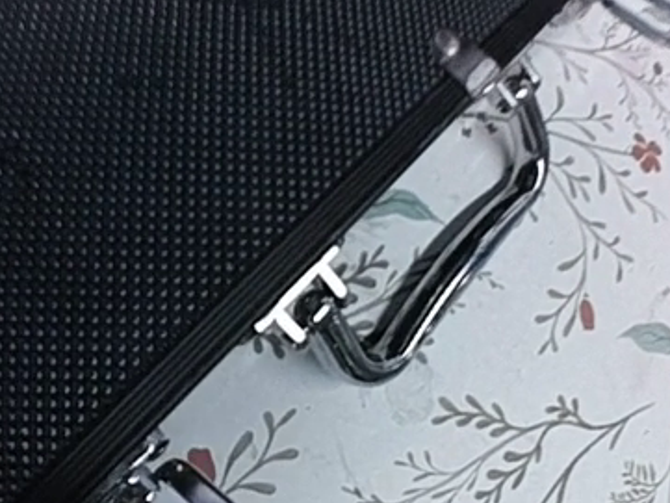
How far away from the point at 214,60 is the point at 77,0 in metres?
0.028

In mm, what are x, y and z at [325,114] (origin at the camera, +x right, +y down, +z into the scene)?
(-2, -25, 112)

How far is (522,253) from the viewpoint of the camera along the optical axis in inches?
7.74

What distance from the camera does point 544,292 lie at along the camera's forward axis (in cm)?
19.6

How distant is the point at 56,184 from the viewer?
0.093 metres

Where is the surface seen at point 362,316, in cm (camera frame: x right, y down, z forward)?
(0.8, 1.8, 17.3)

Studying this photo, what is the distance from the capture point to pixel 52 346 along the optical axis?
88mm

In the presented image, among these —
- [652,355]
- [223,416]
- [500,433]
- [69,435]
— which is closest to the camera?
[69,435]

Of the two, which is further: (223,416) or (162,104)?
(223,416)

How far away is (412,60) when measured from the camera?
0.121 meters

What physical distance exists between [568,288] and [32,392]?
168 millimetres

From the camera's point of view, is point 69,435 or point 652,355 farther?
point 652,355

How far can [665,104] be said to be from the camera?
243 mm

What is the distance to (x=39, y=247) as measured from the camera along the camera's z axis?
0.296 feet

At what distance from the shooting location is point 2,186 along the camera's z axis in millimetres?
91

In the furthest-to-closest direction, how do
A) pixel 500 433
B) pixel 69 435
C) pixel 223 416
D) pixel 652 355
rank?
pixel 652 355 > pixel 500 433 > pixel 223 416 > pixel 69 435

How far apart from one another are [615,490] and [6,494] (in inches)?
7.32

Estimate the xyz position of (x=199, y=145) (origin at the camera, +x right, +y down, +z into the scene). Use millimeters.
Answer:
(-22, -18, 103)

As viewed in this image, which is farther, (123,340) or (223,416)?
(223,416)

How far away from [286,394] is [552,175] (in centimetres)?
11.8

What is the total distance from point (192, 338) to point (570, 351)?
142 mm

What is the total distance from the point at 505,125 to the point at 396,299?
0.076 m

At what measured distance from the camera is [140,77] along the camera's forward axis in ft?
0.336
